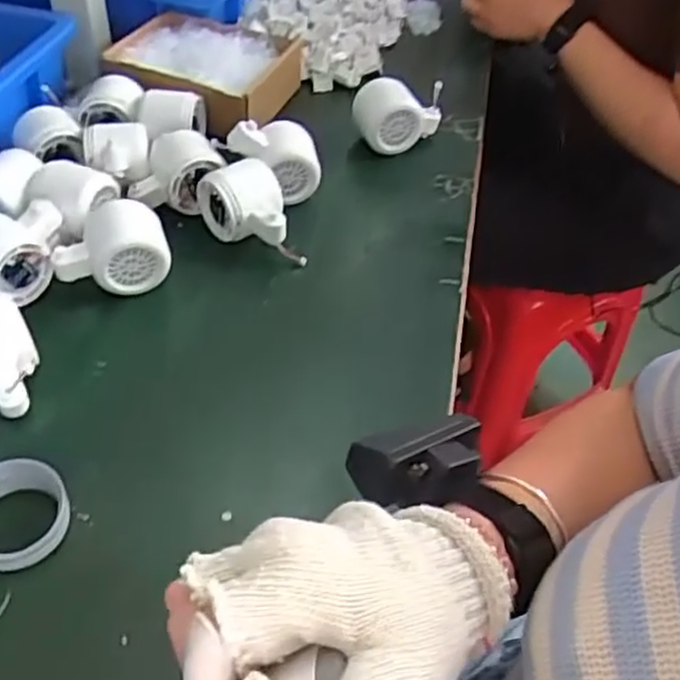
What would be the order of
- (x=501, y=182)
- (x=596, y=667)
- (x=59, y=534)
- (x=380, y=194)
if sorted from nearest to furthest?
1. (x=596, y=667)
2. (x=59, y=534)
3. (x=380, y=194)
4. (x=501, y=182)

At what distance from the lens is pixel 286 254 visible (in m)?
0.59

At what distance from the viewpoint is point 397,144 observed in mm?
722

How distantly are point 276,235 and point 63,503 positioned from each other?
0.869ft

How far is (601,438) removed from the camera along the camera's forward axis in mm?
385

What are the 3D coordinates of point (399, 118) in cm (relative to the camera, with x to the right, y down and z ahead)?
(5.7, -21.6, 70.6)

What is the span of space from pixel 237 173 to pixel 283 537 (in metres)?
0.39

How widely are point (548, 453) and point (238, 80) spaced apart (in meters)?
0.58

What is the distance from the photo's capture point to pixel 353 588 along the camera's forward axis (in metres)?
0.26

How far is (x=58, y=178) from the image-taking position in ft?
1.89

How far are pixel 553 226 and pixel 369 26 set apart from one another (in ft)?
1.18

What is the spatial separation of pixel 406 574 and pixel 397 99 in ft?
1.77

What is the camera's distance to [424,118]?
0.74 meters

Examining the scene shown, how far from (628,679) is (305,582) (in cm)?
11.4

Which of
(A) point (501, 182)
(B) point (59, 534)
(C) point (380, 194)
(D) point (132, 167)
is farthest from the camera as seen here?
(A) point (501, 182)

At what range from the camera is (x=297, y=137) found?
2.091 feet

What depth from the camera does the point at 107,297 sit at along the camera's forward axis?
550mm

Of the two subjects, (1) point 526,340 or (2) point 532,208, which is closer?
(2) point 532,208

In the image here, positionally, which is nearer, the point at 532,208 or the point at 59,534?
the point at 59,534

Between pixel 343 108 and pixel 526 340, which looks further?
pixel 526 340

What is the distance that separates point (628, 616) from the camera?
0.27 metres

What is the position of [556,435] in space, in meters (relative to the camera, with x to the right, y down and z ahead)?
(0.119, 0.052, 0.404)

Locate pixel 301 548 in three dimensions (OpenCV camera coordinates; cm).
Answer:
(-1.4, 7.8, 27.1)
